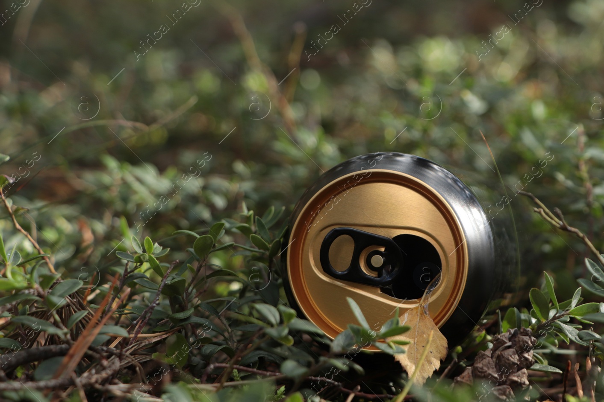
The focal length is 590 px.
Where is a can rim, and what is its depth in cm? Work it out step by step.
Location: (334, 192)
Endpoints: (286, 257), (462, 229)
Size in the image = √((462 − 286)² + (257 − 229)²) = 178 px
Real size ≈ 5.3 cm
Distance = focal length × real size / size in the image = 590 × 5.3 / 178 = 17.6 cm
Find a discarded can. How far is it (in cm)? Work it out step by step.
Location: (395, 246)
Endpoints: (286, 238), (516, 254)
Size in the image = √((516 − 286)² + (254 − 238)²) = 231 px
Real size ≈ 6.8 cm
Distance = focal length × real size / size in the image = 590 × 6.8 / 231 = 17.4 cm
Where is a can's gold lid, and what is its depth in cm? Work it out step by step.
Location: (379, 219)
Endpoints: (287, 273), (460, 224)
Size in the image = √((460 − 287)² + (273 − 224)²) = 180 px
Real size ≈ 5.3 cm
Distance = focal length × real size / size in the image = 590 × 5.3 / 180 = 17.4 cm
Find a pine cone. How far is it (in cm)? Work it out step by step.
Location: (504, 362)
Endpoints: (470, 384), (533, 336)
Size in the image = √((533 − 470)² + (384 − 336)²) = 79 px
Real size ≈ 2.3 cm
Distance = focal length × real size / size in the image = 590 × 2.3 / 79 = 17.2 cm
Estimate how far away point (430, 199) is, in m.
0.175
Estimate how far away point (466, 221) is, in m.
0.173
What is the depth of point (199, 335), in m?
0.179
